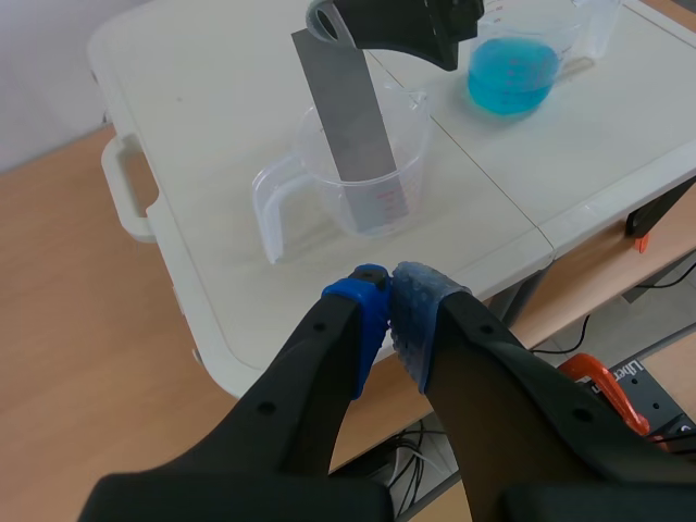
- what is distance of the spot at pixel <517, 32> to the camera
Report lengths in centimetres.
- approximately 39.0 centimetres
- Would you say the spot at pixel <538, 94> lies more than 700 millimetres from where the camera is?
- no
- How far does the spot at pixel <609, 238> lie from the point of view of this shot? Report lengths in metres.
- approximately 0.549 metres
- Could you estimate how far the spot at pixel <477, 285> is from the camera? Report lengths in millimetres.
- approximately 319 millimetres
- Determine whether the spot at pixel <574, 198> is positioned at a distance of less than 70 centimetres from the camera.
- yes
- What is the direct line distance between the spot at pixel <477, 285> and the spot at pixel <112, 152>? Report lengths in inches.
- approximately 15.0 inches
